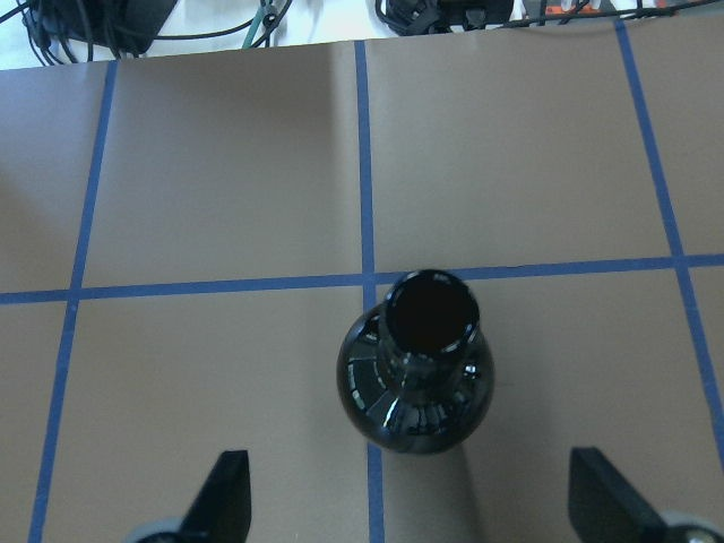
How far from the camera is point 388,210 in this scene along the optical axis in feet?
1.421

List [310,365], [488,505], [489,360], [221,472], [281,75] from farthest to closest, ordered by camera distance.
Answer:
[281,75] > [310,365] > [488,505] > [489,360] > [221,472]

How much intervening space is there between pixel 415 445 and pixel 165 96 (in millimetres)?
411

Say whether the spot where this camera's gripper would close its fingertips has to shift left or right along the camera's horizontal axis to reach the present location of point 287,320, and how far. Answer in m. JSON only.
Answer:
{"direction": "left", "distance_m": 0.073}

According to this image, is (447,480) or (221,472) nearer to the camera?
(221,472)

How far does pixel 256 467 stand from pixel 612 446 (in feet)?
0.817

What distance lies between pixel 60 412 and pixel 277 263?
0.646ft

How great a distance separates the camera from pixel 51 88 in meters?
0.499

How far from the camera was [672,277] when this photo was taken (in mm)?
399

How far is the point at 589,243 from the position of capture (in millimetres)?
412

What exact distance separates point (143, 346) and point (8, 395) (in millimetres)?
108

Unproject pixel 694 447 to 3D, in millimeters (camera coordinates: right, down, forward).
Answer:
(225, 122, 358)

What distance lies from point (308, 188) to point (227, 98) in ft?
0.404

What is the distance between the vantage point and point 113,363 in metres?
0.403

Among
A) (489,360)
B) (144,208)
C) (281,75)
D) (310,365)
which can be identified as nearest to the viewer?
(489,360)

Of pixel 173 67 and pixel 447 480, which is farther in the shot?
pixel 173 67

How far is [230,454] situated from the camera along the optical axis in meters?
0.142

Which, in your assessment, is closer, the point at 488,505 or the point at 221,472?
the point at 221,472

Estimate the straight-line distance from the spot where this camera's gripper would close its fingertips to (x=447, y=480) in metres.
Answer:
0.222

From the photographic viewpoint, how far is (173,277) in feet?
1.393

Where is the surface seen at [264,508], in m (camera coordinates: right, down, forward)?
(-0.071, 0.164, 0.361)

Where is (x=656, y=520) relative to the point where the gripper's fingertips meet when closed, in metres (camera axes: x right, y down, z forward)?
(0.050, -0.005, -0.050)

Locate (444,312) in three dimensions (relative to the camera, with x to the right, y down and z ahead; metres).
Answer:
(0.021, 0.012, 0.143)

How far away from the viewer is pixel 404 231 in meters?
0.426

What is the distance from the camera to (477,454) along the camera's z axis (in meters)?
0.365

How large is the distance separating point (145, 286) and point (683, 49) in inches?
20.19

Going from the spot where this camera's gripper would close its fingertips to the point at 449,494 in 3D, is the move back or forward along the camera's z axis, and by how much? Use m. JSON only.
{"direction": "forward", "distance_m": 0.197}
